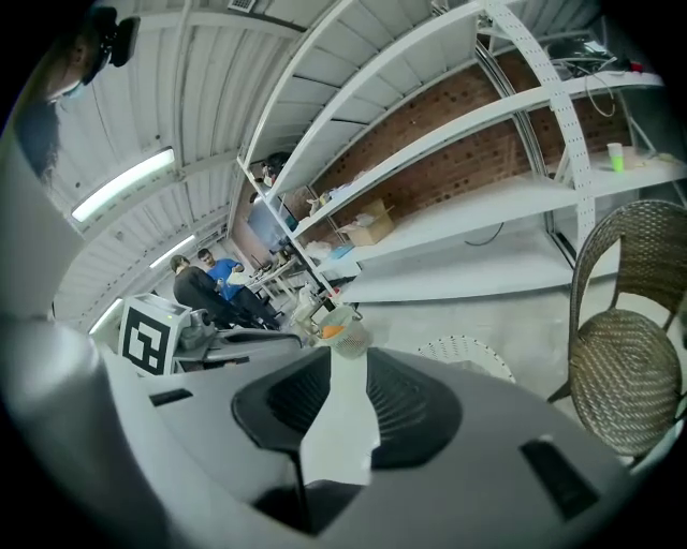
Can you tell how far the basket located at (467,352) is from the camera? From where the picture was taken, the basket located at (467,352) is about 47.7cm away.
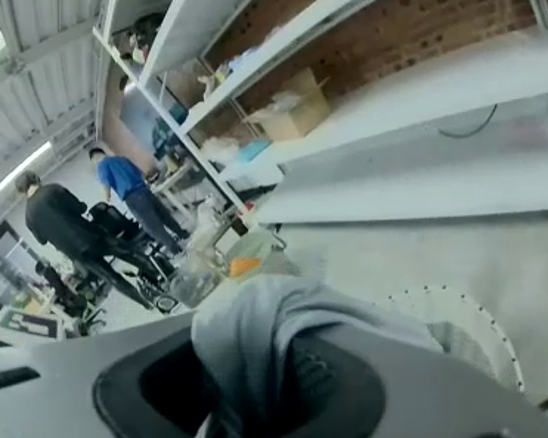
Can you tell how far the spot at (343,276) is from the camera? From where the picture was taken, the spot at (343,276) is about 109.8cm away.
